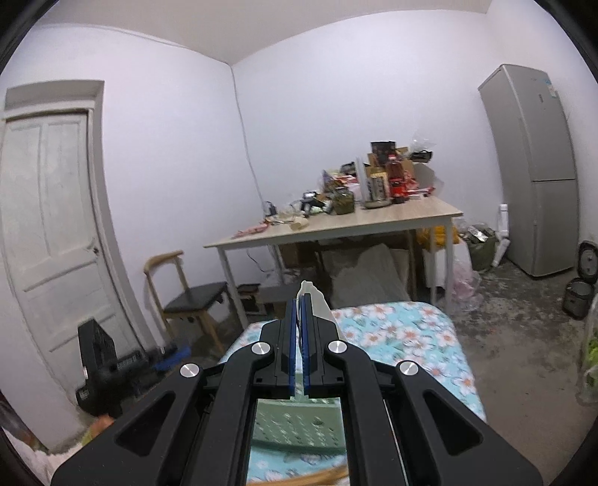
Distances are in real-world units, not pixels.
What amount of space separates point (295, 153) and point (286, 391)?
2316 mm

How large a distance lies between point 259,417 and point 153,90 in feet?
6.935

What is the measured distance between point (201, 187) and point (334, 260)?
1.227m

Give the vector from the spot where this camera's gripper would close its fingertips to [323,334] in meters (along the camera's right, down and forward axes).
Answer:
(0.010, -0.001, -0.040)

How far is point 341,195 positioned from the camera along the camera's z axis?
1174mm

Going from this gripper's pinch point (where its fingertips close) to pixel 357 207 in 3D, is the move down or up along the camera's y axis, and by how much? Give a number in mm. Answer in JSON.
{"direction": "up", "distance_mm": 265}

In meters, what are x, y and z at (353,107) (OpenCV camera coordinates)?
(0.525, -1.294, 1.807)

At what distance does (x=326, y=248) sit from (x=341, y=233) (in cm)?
108.0

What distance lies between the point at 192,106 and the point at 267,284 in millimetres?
1727

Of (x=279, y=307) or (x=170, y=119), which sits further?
(x=170, y=119)

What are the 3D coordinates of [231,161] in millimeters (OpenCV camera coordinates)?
(-651, -862, 2139)

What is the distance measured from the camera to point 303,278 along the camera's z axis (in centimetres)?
130.2

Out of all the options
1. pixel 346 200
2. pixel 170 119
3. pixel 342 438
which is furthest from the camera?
pixel 170 119

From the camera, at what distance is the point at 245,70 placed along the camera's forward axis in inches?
82.36

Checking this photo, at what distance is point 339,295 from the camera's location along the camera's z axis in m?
1.280

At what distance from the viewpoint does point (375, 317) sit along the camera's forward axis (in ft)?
1.881

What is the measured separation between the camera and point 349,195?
3.817 feet

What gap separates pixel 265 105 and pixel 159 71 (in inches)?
47.38

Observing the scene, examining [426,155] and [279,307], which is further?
[426,155]

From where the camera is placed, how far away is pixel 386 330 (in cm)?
51.9

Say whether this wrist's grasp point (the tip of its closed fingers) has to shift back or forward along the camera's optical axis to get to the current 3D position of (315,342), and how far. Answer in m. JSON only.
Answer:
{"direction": "back", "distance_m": 0.045}

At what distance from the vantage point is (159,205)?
1.390 m

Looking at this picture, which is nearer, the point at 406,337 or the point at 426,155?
the point at 406,337

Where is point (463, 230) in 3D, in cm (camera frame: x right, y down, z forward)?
(139.3, -13.9, 154.6)

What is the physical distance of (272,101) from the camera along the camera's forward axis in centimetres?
209.1

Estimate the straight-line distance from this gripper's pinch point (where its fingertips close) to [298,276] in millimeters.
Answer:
1213

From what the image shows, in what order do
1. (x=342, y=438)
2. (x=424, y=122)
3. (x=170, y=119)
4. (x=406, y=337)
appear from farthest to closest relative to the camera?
(x=424, y=122) → (x=170, y=119) → (x=406, y=337) → (x=342, y=438)
